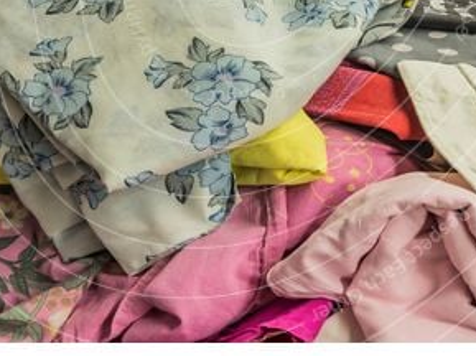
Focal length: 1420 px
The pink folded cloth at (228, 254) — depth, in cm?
Around 142.8 centimeters.
